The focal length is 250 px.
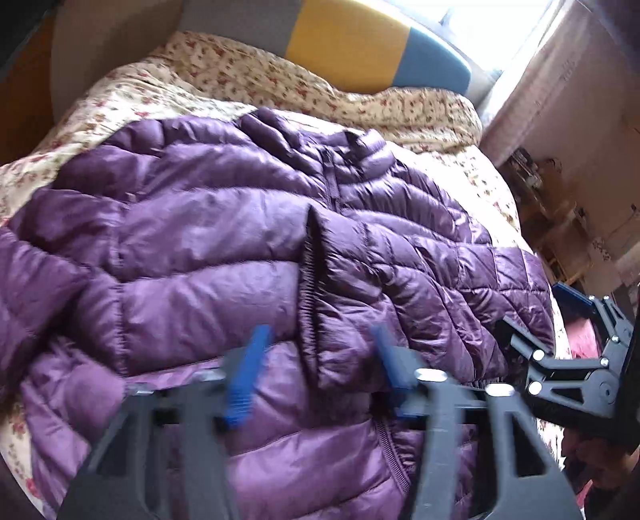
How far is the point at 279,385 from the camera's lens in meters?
0.114

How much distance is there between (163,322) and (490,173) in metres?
1.000

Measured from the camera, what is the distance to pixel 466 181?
0.614 m

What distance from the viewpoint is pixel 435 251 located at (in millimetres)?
205

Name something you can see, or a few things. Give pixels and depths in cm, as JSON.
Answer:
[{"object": "purple puffer jacket", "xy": [224, 248], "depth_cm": 14.4}]

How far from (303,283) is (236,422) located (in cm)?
10.1

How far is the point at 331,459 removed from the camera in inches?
3.77

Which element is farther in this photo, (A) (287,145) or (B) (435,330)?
(A) (287,145)

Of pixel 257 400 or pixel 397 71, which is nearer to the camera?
pixel 257 400

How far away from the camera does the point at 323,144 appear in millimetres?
265

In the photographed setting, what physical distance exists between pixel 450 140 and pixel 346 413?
99.4cm

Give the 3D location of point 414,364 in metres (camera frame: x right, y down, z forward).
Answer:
(0.036, 0.038, 0.086)

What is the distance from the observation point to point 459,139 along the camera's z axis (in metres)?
0.775

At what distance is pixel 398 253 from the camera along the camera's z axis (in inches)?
6.84

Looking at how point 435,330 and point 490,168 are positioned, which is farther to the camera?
point 490,168

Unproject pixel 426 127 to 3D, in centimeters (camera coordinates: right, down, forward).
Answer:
(40.2, -53.9, 77.5)

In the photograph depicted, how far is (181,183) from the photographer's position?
0.150 m

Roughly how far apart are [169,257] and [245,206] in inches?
2.57
